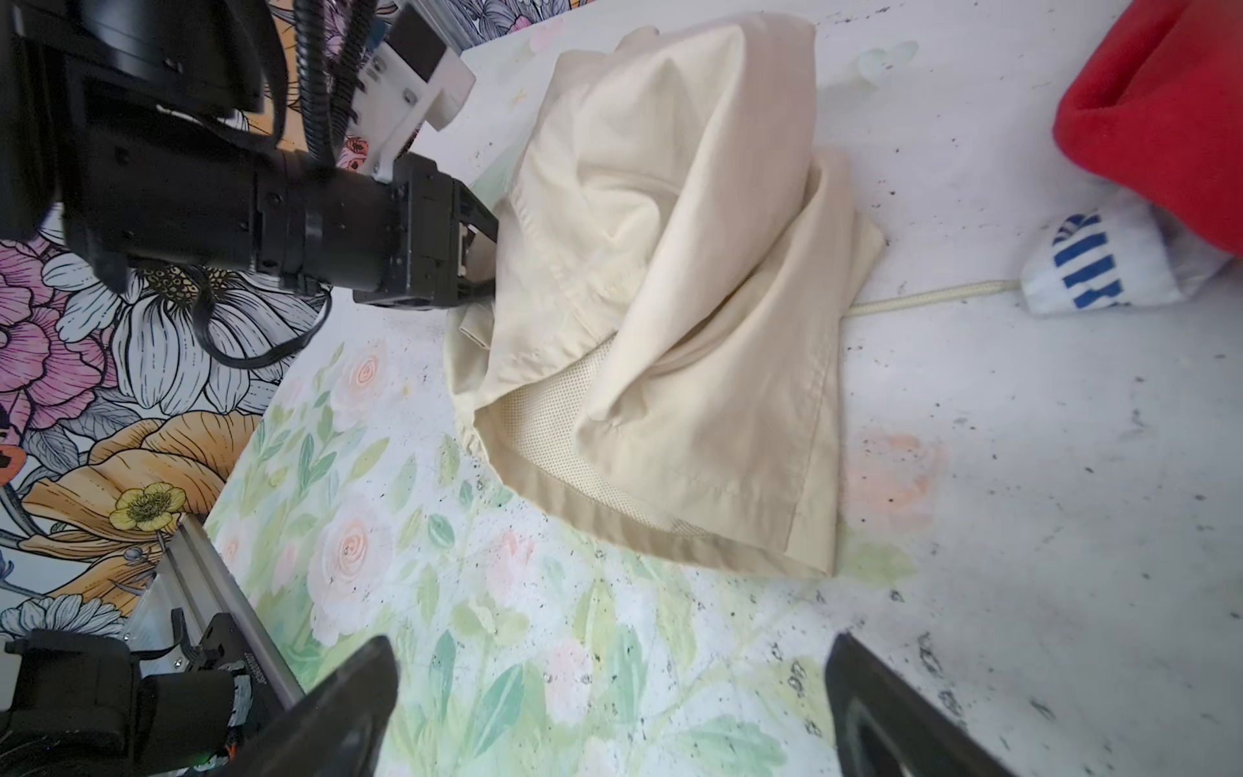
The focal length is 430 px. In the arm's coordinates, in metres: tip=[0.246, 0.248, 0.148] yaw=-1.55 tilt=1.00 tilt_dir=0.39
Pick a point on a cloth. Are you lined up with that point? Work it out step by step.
Cloth: pixel (680, 425)
Where the gripper would land if it went straight down: (751, 636)
Gap right in the image ~ -0.001 m
Gap up in the image ~ 0.072 m
Image right, in the arm's axes = (cos(yaw), sin(yaw)) = (cos(-1.55), sin(-1.55)) = (0.021, -1.000)
Image up, in the arm's axes = (-sin(yaw), cos(yaw)) = (1.000, 0.021)
Move = gap right * image right + gap up * image up = -0.001 * (0.021, -1.000) + 0.072 * (1.000, 0.021) = (0.072, 0.003) m
New position = tip + move = (0.246, 0.248) + (0.072, 0.003) = (0.318, 0.251) m
Distance to move = sqrt(0.072**2 + 0.003**2) = 0.072 m
Lined up (within 0.02 m)? 0.072 >= 0.02, so no
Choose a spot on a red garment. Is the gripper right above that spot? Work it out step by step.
Red garment: pixel (1128, 114)
Where the gripper would land if it went straight down: (751, 636)
Gap right in the image ~ 0.156 m
Gap up in the image ~ 0.145 m
Image right, in the arm's axes = (cos(yaw), sin(yaw)) = (cos(-1.55), sin(-1.55)) = (0.021, -1.000)
Image up, in the arm's axes = (-sin(yaw), cos(yaw)) = (1.000, 0.021)
Move = gap right * image right + gap up * image up = 0.156 * (0.021, -1.000) + 0.145 * (1.000, 0.021) = (0.148, -0.153) m
New position = tip + move = (0.246, 0.248) + (0.148, -0.153) = (0.394, 0.095) m
Distance to move = sqrt(0.148**2 + (-0.153)**2) = 0.213 m
Lined up (within 0.02 m)? 0.213 >= 0.02, so no
